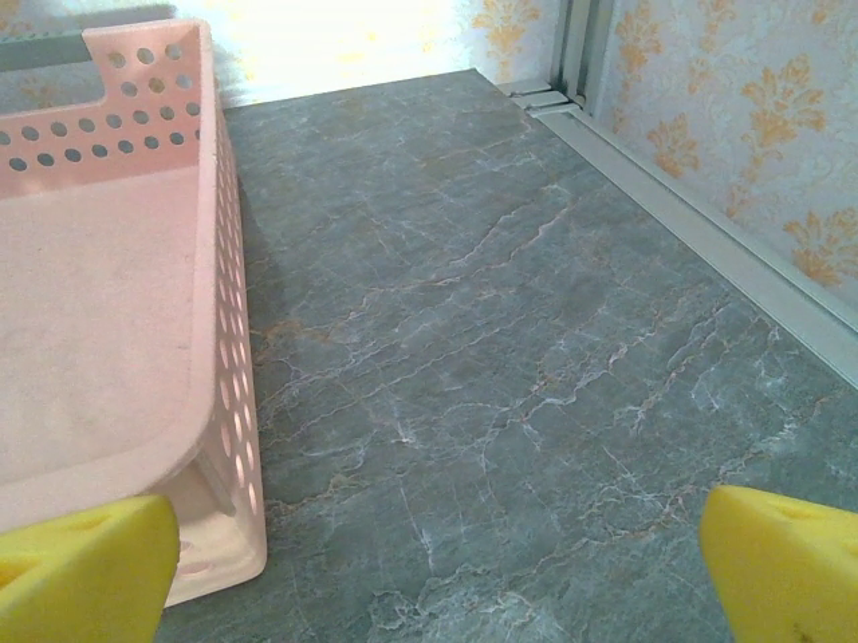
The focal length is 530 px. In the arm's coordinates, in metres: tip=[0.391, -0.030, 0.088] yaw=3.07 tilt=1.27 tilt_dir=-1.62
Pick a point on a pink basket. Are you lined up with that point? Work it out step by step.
Pink basket: at (126, 389)
Where the gripper would land if it went straight down: (446, 637)
Gap right in the picture: about -0.125 m
Gap up in the picture: about 0.086 m
Picture right, in the arm's axes = (cos(yaw), sin(yaw)) = (cos(3.07), sin(3.07)) = (-0.997, 0.072)
Picture up, in the arm's axes = (-sin(yaw), cos(yaw)) = (-0.072, -0.997)
Move = gap right * picture right + gap up * picture up = -0.125 * (-0.997, 0.072) + 0.086 * (-0.072, -0.997) = (0.118, -0.095) m
Target = tip + move = (0.391, -0.030) + (0.118, -0.095) = (0.509, -0.125) m
Distance to move = sqrt(0.118^2 + (-0.095)^2) = 0.151 m
Lined up (within 0.02 m)? 0.151 >= 0.02, so no
